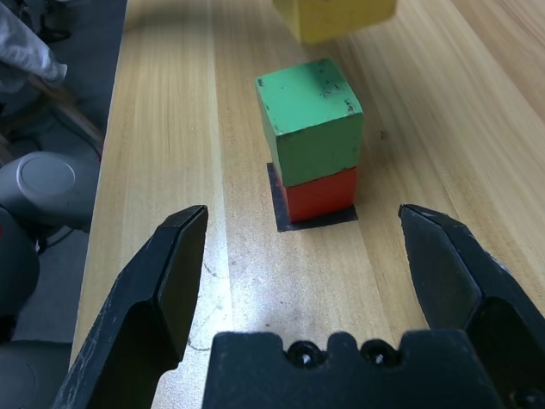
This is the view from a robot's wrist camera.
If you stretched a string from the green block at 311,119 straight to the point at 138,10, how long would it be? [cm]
Roughly 30.7 cm.

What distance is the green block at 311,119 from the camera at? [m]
It's 0.146 m away.

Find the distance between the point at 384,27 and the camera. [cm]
Somewhere near 29.6 cm.

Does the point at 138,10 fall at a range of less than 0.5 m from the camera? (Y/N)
Y

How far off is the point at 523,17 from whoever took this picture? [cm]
The camera is 28.1 cm from the point at 523,17.

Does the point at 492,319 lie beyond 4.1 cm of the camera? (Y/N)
Y

